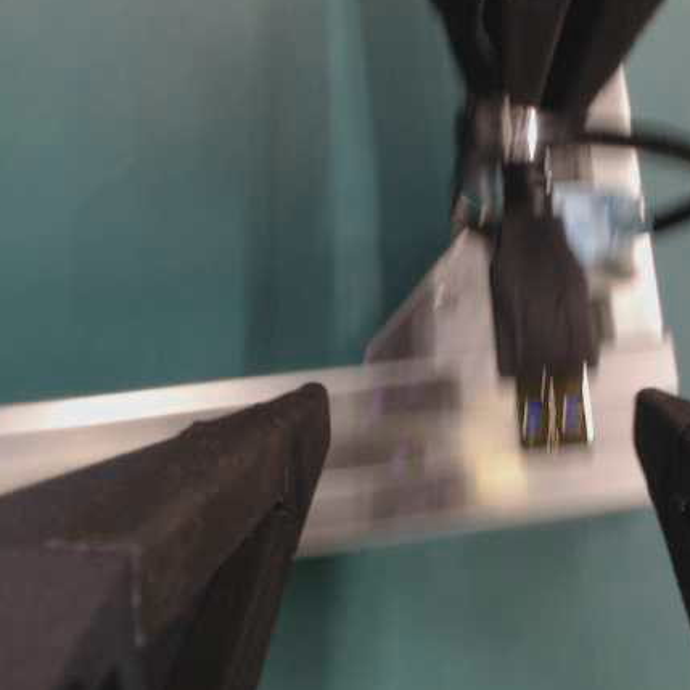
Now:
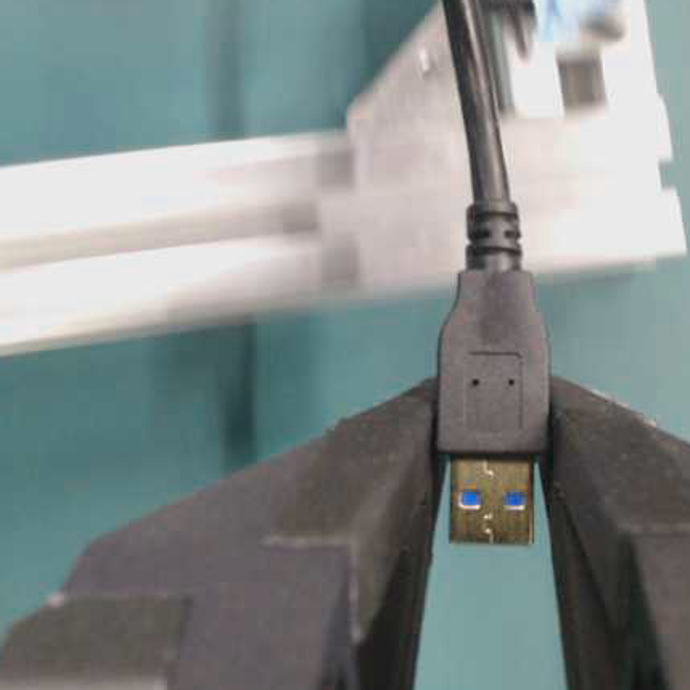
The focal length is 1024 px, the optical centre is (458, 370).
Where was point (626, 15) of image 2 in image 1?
[635, 257]
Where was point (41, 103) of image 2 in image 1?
[67, 322]
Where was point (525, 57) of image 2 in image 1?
hidden
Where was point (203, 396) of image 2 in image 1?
hidden
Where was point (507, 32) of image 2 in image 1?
hidden
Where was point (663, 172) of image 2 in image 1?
hidden
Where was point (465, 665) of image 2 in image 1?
out of view
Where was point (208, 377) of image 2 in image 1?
hidden
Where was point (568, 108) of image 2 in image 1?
hidden
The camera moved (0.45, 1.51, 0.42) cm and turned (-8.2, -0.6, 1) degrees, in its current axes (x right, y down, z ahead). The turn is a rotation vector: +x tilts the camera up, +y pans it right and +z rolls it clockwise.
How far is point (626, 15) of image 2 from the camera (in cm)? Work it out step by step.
In image 1: (635, 257)
Lens distortion: small
Without the rotation = (635, 257) rotated by (8.2, 0.6, -1) degrees = (648, 102)
Parallax in y = 102 - 15 = 87 px
Pixels from centre = 102 - 370 = -268 px
Depth = (focal length * move down - pixels from centre * move ahead) / parallax = (1024 * 1.51 - (-268) * 0.42) / 87 = (1546.24 - (-112.56)) / 87 = 1658.8 / 87 = 19.1 cm
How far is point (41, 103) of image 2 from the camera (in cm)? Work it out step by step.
In image 1: (67, 322)
Lens distortion: small
Without the rotation = (67, 322) rotated by (8.2, 0.6, -1) degrees = (71, 181)
Parallax in y = 181 - 103 = 78 px
Pixels from centre = 181 - 370 = -189 px
Depth = (focal length * move down - pixels from centre * move ahead) / parallax = (1024 * 1.51 - (-189) * 0.42) / 78 = (1546.24 - (-79.38)) / 78 = 1625.62 / 78 = 20.8 cm
